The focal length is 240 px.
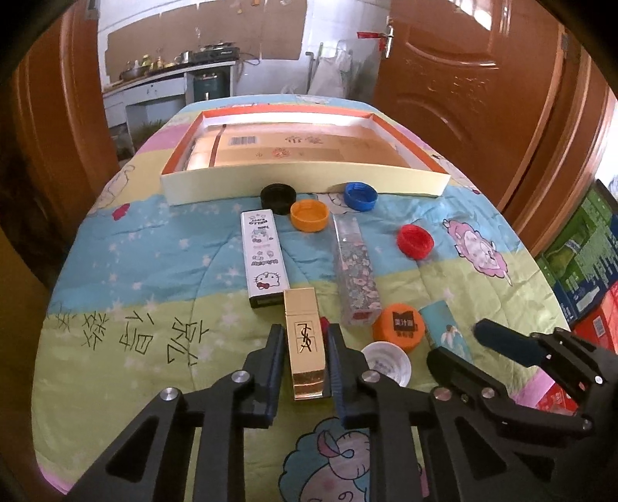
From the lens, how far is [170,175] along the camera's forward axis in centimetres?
16.4

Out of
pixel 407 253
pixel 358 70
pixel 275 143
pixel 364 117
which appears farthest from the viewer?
pixel 358 70

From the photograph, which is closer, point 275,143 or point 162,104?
point 275,143

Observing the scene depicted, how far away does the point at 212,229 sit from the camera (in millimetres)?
174

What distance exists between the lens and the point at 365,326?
5.36 inches

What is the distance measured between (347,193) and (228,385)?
0.18 metres

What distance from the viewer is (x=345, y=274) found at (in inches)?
5.42

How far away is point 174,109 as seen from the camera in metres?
1.37

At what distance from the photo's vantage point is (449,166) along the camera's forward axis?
1.099 feet

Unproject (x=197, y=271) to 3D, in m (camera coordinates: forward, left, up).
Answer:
(0.148, 0.074, -0.001)

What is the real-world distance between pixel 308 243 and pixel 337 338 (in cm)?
8.7

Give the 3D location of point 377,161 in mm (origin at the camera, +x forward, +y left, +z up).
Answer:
(273, -90, 139)

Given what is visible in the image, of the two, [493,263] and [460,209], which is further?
[460,209]

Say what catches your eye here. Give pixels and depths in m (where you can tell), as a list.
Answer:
- black logo (303, 345): 0.109 m
- floral clear box (356, 270)
- white cartoon-cat box (261, 254): 0.151 m

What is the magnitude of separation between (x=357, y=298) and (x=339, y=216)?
0.07 meters

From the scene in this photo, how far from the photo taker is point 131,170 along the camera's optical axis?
0.22 m

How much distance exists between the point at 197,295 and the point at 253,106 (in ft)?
1.09

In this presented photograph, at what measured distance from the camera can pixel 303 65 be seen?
1.47m
